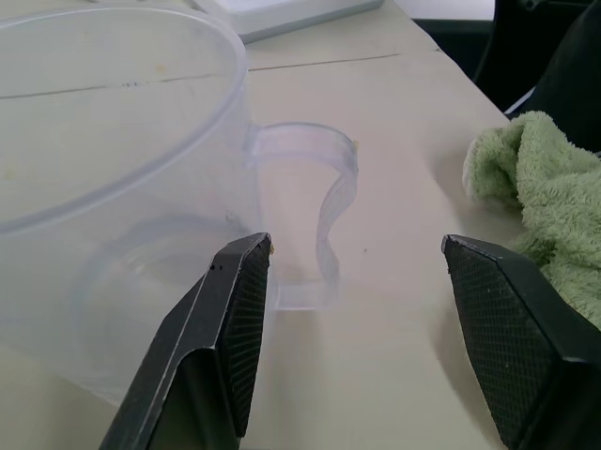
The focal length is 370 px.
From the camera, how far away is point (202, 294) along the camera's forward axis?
2.62 inches

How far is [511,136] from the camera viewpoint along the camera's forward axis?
199 millimetres

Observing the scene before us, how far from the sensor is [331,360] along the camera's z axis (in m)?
0.152

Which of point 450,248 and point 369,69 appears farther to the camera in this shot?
point 369,69

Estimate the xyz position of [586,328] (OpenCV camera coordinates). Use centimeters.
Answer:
(4.6, 1.6, 5.8)

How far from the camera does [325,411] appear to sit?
0.457ft

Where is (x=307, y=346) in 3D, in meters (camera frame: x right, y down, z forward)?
(0.005, 0.051, 0.154)

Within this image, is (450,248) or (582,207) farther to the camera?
(582,207)

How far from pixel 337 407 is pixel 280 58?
263mm

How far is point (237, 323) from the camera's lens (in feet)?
0.215

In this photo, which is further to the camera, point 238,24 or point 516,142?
point 238,24

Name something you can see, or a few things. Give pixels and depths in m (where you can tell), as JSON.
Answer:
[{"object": "green cloth", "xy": [545, 187], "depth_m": 0.166}, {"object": "small clear cup", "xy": [113, 187]}]

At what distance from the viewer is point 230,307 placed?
6.4cm

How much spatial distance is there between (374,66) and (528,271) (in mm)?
284

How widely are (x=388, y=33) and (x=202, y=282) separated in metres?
0.353

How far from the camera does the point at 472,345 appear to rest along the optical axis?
0.269ft

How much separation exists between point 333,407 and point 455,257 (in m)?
0.081

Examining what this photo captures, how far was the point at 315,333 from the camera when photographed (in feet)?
0.519
